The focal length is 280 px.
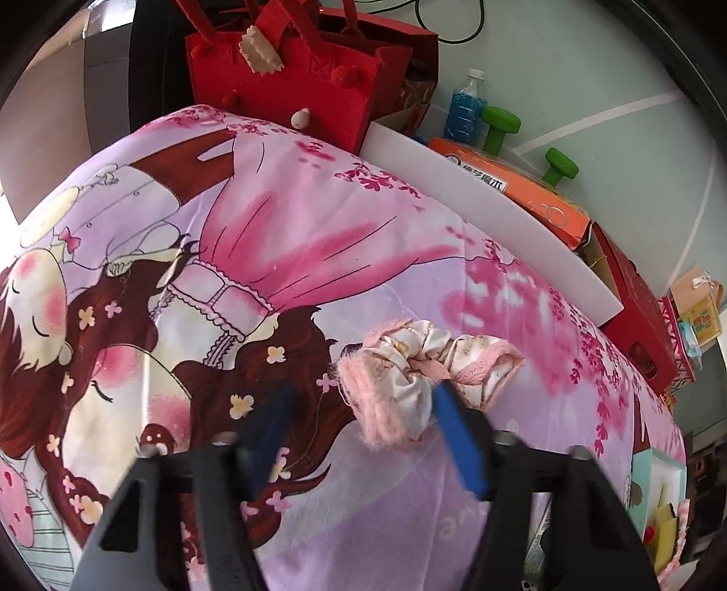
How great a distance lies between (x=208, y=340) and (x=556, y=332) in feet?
0.938

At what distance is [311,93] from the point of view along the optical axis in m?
0.237

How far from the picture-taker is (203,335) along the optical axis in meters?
0.125

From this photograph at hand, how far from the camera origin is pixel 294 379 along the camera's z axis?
13.1 cm

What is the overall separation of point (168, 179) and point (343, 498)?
0.239 metres

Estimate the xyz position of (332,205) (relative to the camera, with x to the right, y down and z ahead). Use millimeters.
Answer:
(-23, -85, 208)

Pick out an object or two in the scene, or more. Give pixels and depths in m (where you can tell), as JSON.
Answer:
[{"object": "pink floral scrunchie", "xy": [423, 368], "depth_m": 0.132}, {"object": "pink cartoon bedsheet", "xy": [296, 237], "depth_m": 0.179}, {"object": "red felt bag", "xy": [291, 64]}]

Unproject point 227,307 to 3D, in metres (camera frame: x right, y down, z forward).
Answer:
(-0.072, -0.003, 0.138)

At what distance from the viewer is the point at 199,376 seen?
0.115 meters

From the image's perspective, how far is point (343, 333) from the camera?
15.4 cm

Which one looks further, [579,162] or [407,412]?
[579,162]

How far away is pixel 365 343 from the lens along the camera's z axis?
144 millimetres

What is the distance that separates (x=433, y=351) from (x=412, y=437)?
0.047 m

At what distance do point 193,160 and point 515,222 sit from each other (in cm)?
32.8

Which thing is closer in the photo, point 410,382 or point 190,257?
point 410,382

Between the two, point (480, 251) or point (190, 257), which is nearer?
point (190, 257)

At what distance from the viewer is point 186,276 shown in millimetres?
136

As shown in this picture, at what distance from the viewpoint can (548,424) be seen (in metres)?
0.166
